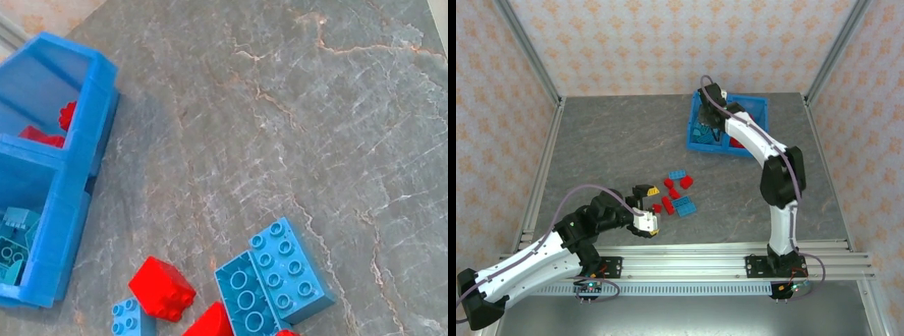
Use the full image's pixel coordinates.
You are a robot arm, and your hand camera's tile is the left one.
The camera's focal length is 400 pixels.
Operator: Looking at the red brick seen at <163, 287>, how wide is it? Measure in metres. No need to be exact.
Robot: approximately 0.05 metres
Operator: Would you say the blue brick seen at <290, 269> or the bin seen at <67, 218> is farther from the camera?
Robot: the bin
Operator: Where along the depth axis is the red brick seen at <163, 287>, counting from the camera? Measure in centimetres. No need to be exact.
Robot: approximately 30 centimetres
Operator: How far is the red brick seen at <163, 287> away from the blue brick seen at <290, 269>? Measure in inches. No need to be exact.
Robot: approximately 4 inches
